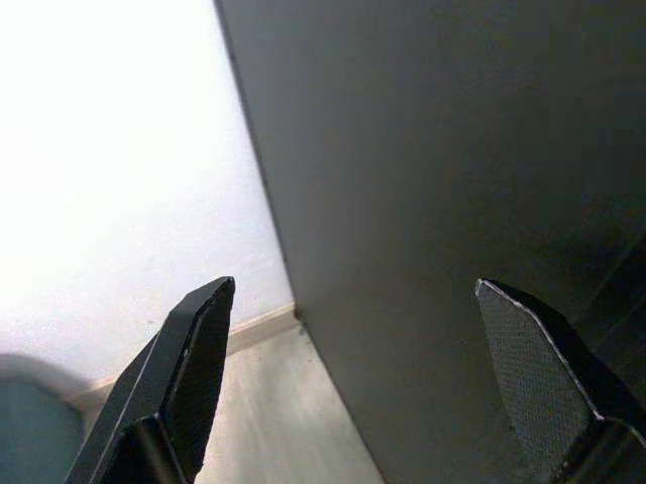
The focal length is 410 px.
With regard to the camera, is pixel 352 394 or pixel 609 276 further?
pixel 352 394

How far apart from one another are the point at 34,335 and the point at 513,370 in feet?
2.465

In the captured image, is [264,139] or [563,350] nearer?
[563,350]

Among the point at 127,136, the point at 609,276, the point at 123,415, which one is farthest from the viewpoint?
the point at 127,136

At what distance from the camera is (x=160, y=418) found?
0.066 m

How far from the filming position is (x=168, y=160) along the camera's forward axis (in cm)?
52.8

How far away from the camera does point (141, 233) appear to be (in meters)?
0.591

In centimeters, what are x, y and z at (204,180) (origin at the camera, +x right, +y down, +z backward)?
(-16.5, -8.2, -57.1)

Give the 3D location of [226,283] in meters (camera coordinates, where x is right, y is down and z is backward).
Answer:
(-0.025, 0.011, -0.105)

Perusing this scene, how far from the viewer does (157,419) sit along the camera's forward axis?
0.065 metres

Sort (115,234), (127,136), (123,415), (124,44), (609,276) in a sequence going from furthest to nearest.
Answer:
(115,234) → (127,136) → (124,44) → (609,276) → (123,415)

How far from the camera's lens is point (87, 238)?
562mm

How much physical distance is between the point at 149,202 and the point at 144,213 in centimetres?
2.0

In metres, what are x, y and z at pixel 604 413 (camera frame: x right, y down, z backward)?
(0.044, 0.027, -0.065)

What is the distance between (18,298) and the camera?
0.586 metres

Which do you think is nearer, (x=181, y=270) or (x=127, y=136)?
(x=127, y=136)

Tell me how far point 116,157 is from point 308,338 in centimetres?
53.1

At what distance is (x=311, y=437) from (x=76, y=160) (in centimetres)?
58.9

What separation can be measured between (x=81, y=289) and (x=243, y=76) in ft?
1.349

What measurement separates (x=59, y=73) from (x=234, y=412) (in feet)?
2.080

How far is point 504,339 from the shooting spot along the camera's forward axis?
0.098m

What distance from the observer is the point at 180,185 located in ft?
1.836

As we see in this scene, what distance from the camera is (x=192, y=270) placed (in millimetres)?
681
